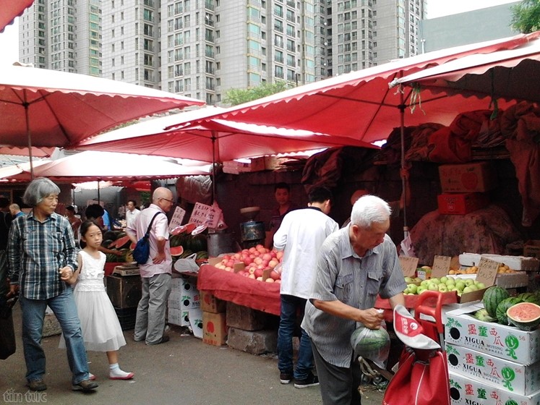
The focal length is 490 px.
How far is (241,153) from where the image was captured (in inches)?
342

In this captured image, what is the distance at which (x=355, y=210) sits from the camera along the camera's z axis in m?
2.56

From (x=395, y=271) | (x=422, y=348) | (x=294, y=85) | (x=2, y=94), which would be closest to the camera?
(x=422, y=348)

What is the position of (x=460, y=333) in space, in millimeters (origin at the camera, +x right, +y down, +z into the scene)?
(1349, 922, 3446)

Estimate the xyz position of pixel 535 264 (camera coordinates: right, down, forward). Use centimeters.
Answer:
(218, 51, 401)

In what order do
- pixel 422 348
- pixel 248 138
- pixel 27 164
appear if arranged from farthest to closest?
pixel 27 164, pixel 248 138, pixel 422 348

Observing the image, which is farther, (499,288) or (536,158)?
(536,158)

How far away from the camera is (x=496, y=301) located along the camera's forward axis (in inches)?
132

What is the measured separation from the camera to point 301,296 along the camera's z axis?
14.7ft

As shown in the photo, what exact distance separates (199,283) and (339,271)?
3603 mm

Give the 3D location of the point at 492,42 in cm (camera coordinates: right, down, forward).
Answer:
(172, -124, 377)

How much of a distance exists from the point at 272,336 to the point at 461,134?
305 centimetres

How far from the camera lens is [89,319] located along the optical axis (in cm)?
459

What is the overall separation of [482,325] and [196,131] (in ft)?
16.6

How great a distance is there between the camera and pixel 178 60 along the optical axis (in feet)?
242

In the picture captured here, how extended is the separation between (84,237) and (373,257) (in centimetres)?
303

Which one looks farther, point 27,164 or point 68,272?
point 27,164

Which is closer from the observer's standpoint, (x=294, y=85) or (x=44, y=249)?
(x=44, y=249)

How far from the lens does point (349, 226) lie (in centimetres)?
269

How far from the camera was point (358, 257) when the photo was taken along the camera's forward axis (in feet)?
8.86

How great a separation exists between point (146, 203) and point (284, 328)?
70.6ft

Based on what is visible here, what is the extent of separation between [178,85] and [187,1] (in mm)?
12796

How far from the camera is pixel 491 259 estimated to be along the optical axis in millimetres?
4100
